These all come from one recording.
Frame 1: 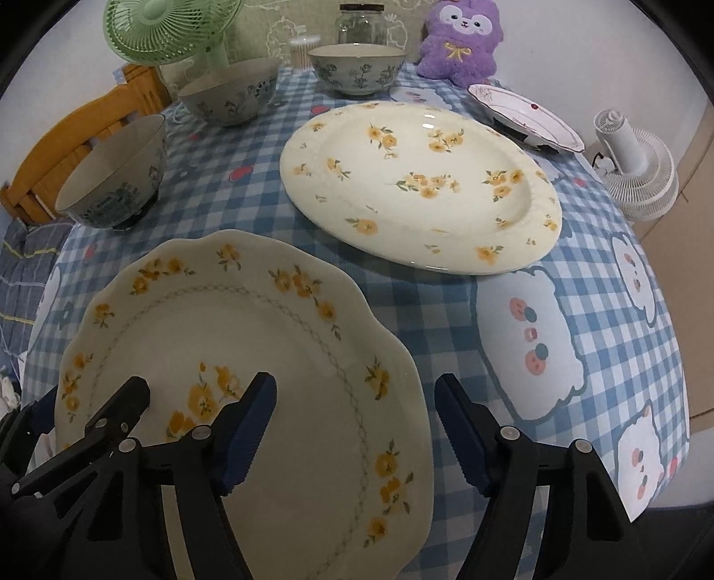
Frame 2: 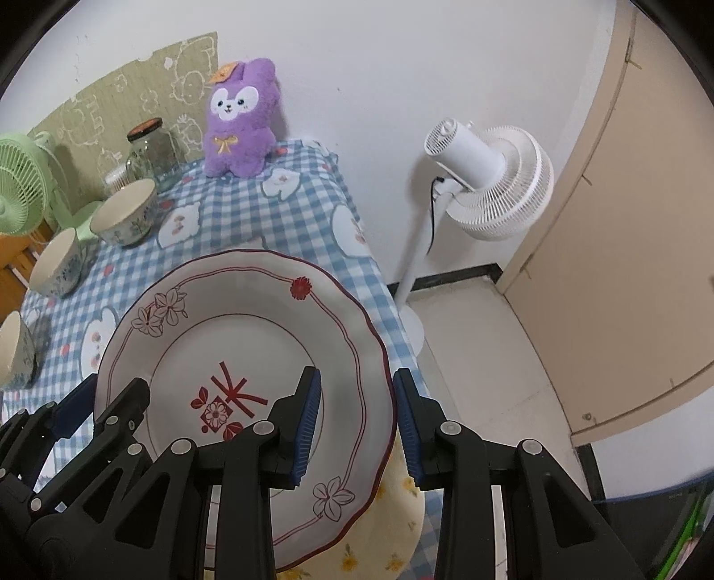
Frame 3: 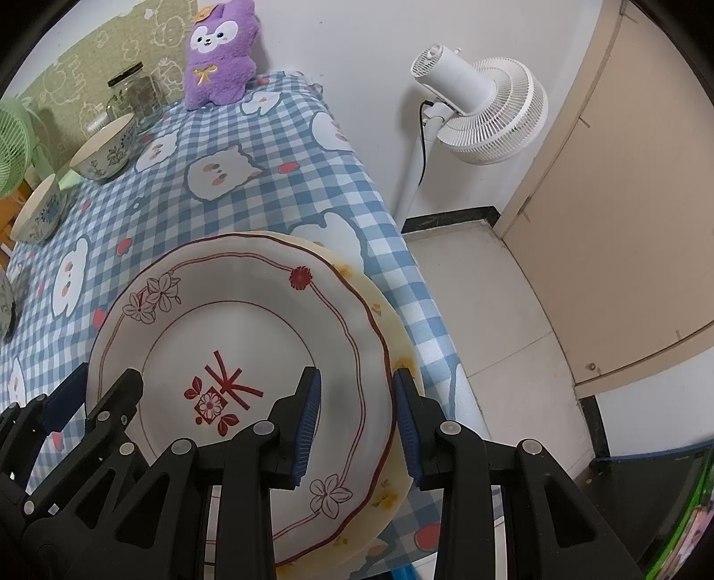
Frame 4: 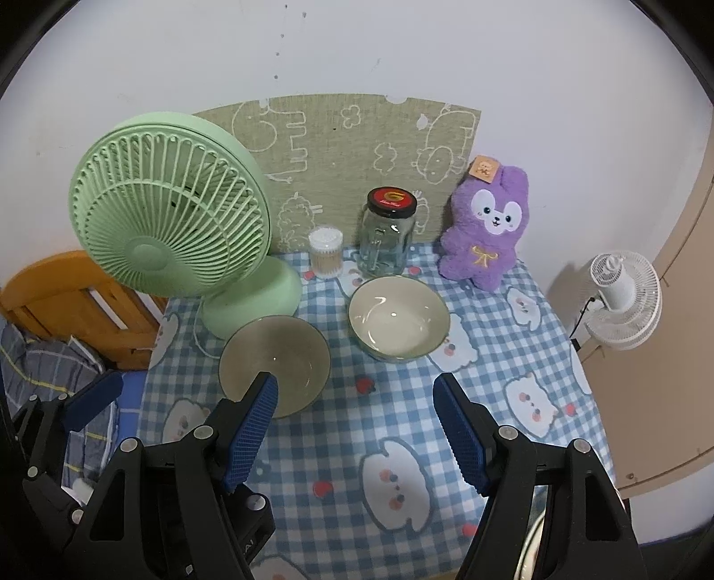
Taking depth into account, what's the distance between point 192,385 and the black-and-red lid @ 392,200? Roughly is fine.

15 inches.

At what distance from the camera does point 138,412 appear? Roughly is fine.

21 inches.

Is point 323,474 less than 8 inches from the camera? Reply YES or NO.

NO.

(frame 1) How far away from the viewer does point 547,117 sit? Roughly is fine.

10 inches.

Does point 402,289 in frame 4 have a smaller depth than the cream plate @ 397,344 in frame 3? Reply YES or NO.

NO.

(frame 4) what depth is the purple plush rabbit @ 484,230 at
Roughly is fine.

15 inches.

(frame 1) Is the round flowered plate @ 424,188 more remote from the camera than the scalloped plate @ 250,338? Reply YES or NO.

YES.

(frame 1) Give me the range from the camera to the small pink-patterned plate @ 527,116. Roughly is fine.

11 inches.

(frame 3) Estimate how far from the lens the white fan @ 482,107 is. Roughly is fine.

15 inches.

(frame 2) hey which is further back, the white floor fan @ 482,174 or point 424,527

The white floor fan @ 482,174.

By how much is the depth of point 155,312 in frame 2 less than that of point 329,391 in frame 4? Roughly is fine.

8 inches.

